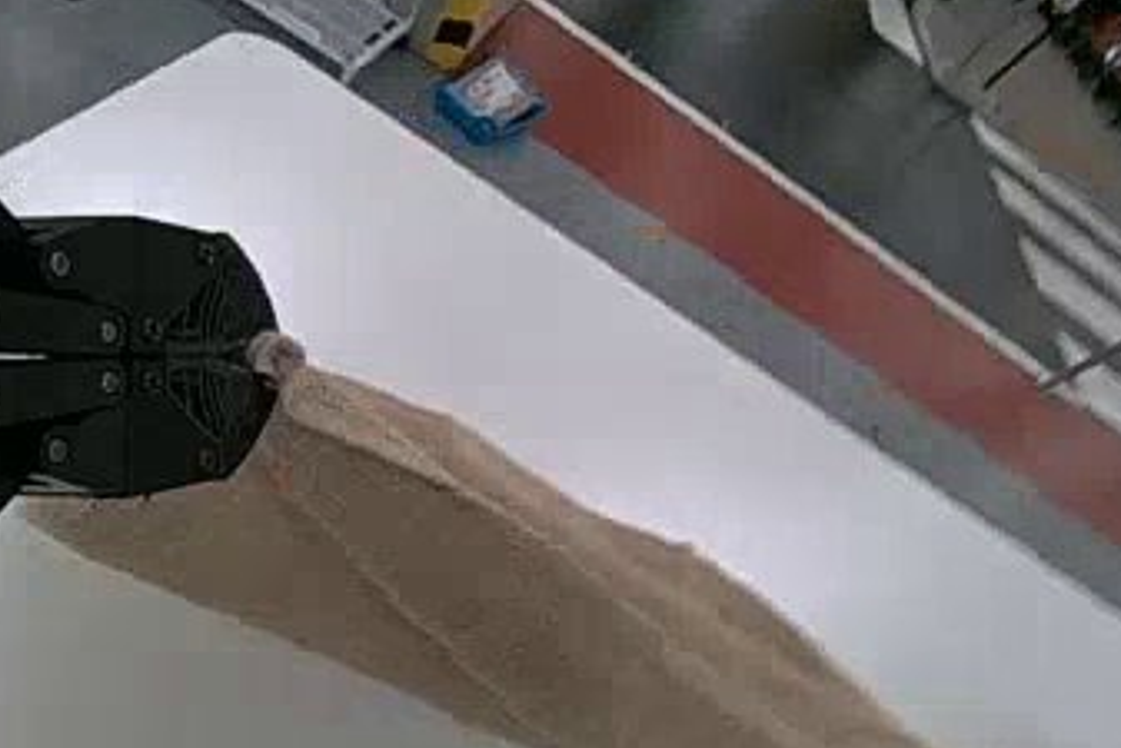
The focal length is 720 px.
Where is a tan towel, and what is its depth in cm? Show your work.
Pixel: (380, 543)
Edge pixels: (445, 706), (543, 484)
Apparent size = √((543 − 445)² + (706 − 484)²) = 243 px
Real size ≈ 13.1 cm
Distance from the camera = focal length × real size / apparent size = 720 × 13.1 / 243 = 38.8 cm
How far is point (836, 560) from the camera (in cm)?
56.7
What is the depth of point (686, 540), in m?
0.507
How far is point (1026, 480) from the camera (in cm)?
260.4
